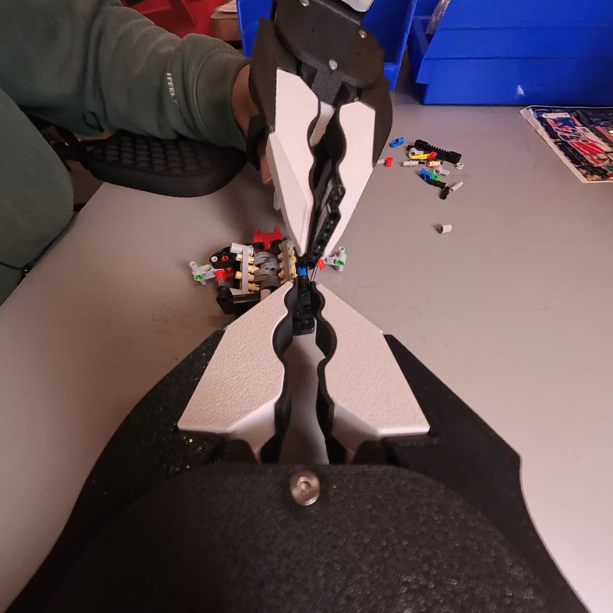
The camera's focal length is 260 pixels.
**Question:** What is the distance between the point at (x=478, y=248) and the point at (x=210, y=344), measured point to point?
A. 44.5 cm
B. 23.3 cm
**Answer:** B.

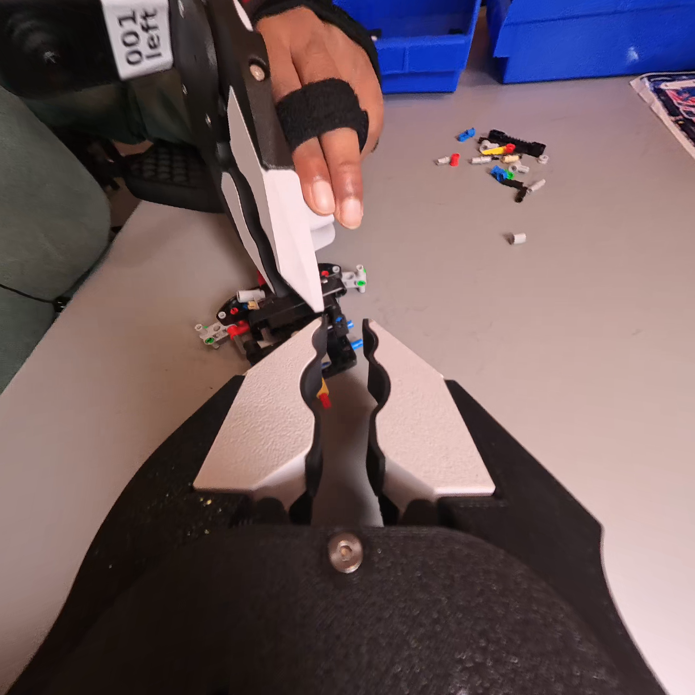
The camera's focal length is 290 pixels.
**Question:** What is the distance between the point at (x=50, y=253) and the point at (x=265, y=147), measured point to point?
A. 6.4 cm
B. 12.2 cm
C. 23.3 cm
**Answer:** C.

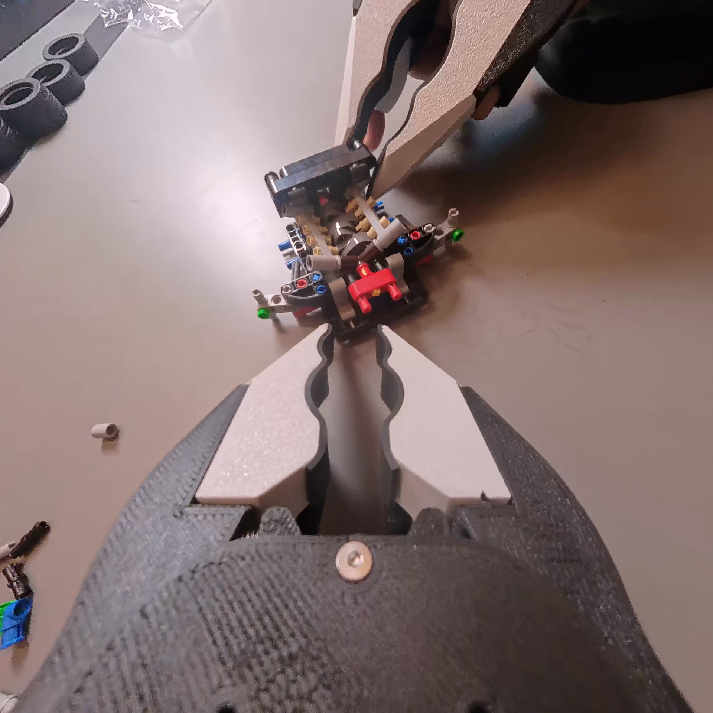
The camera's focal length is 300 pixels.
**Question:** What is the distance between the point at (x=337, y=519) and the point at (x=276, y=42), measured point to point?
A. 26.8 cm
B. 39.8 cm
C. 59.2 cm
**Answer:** B.

